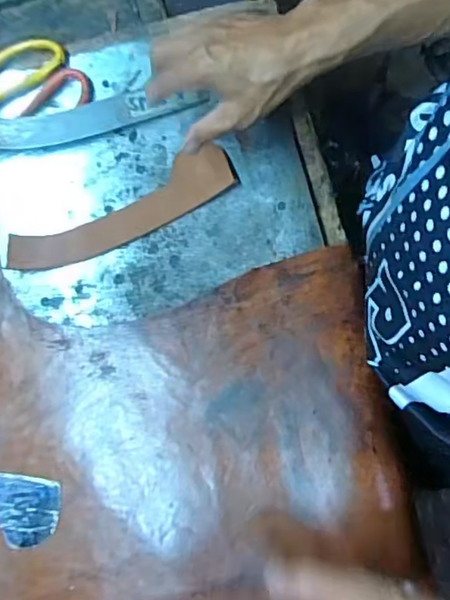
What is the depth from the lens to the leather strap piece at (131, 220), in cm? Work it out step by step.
Opposite edges: (7, 268), (230, 162)
Real size across the view ≈ 22.4 cm
Size in the image = √((230 - 7)² + (268 - 162)²) = 247 px
Focal length ≈ 550 px
Distance from the camera = focal length · real size / size in the image = 550 · 22.4 / 247 = 49.9 cm
